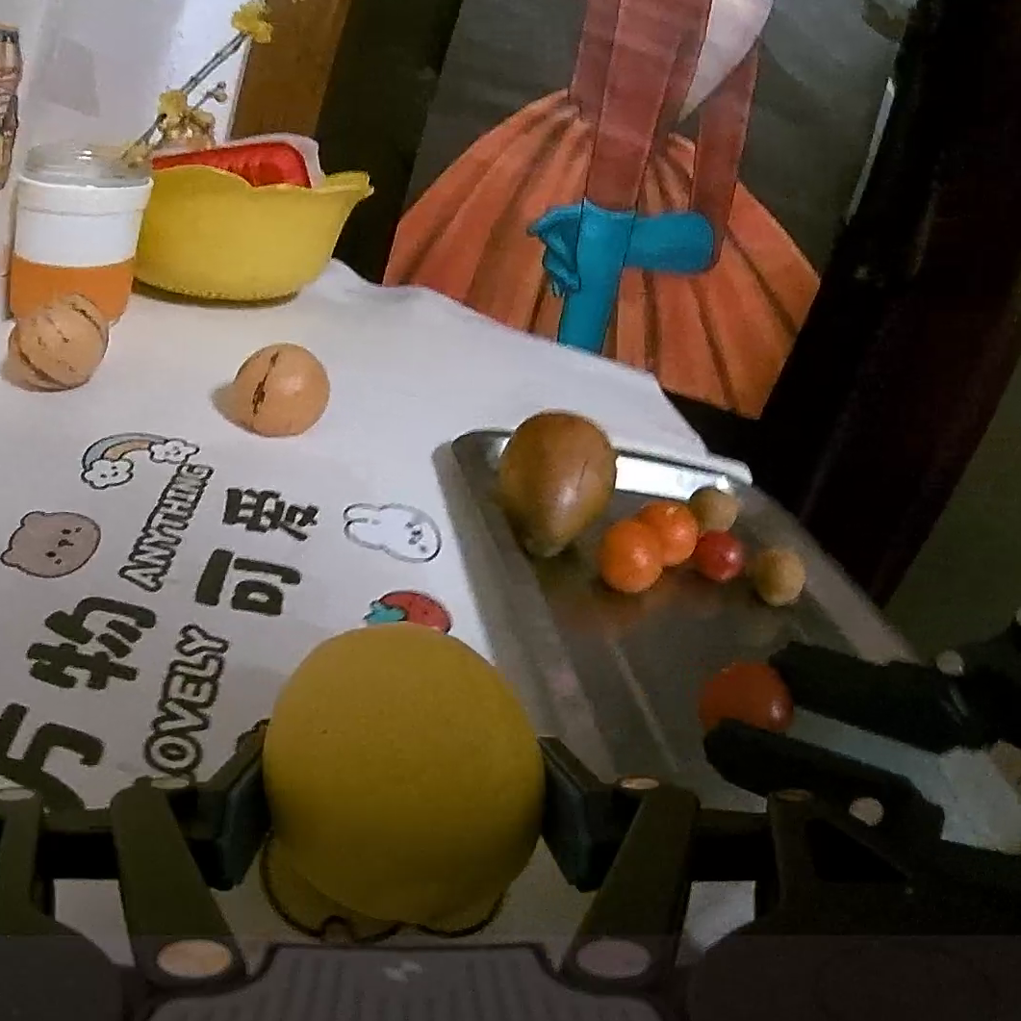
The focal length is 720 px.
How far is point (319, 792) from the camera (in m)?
0.119
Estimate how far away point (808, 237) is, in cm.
80.0
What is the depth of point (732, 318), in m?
0.877
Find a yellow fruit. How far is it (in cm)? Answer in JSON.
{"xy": [403, 778], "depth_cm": 11.8}
